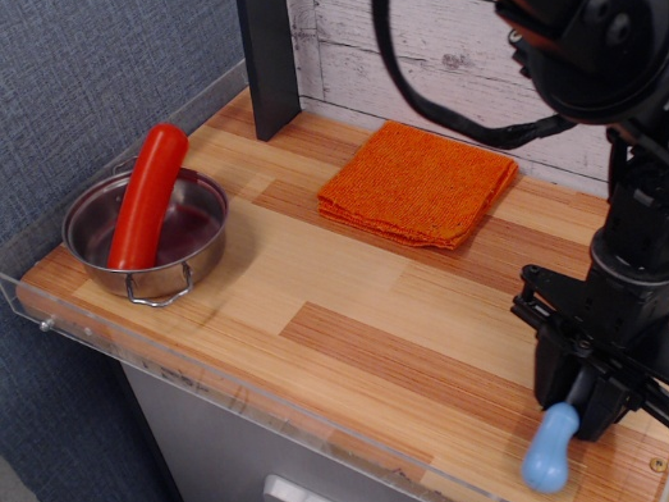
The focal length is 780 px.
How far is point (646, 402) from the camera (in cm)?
36.2
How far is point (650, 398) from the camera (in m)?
0.359
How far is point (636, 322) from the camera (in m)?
0.341
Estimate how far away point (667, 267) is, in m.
0.328
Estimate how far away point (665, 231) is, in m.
0.307
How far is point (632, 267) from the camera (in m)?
0.326
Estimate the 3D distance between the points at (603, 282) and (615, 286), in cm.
0.7
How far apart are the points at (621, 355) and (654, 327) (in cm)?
2.6
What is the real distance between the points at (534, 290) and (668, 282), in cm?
8.2
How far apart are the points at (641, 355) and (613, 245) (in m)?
0.057
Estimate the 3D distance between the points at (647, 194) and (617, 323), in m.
0.065
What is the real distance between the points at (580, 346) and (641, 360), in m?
0.036
